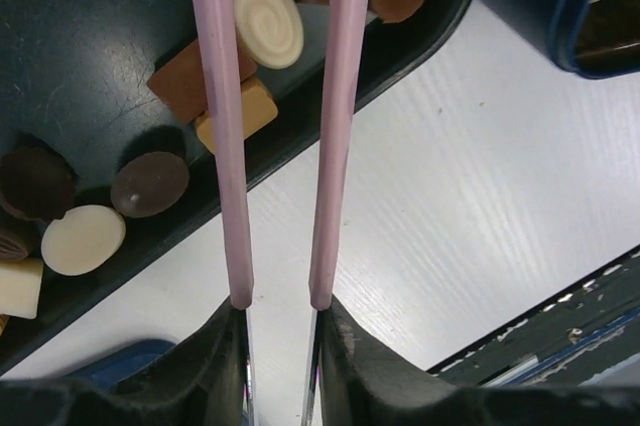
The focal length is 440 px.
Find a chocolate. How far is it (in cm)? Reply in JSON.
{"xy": [151, 180], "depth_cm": 17.6}
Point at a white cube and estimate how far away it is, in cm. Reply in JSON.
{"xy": [6, 281], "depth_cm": 19.2}
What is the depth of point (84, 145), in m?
0.181
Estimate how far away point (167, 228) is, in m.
0.186
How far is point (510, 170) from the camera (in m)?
0.227
